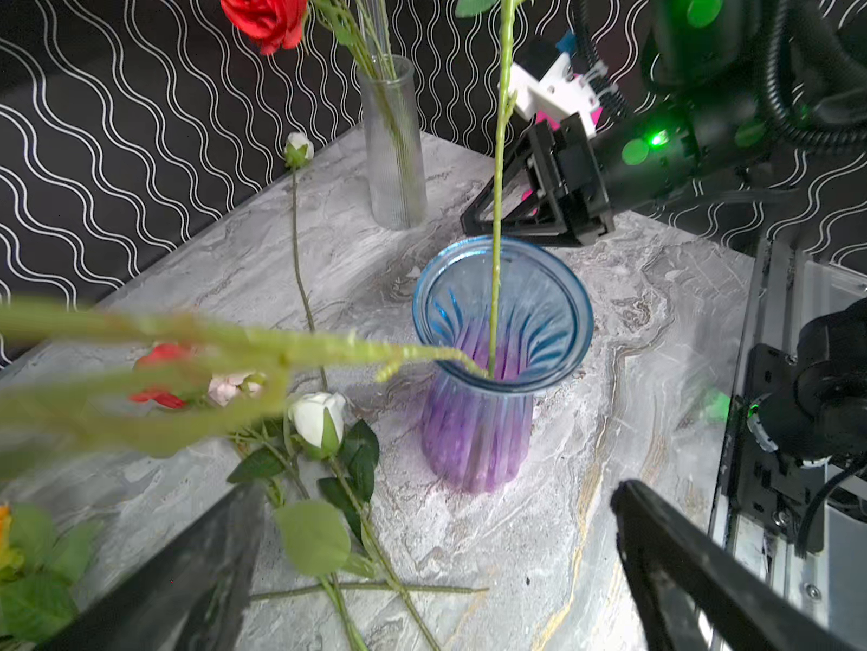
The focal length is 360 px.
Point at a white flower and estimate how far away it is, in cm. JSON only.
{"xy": [308, 408], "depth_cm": 35.1}
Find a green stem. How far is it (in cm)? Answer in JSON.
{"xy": [293, 259], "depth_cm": 52.2}
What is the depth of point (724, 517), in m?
0.34
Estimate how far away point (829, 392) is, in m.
0.29
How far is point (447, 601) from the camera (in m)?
0.30
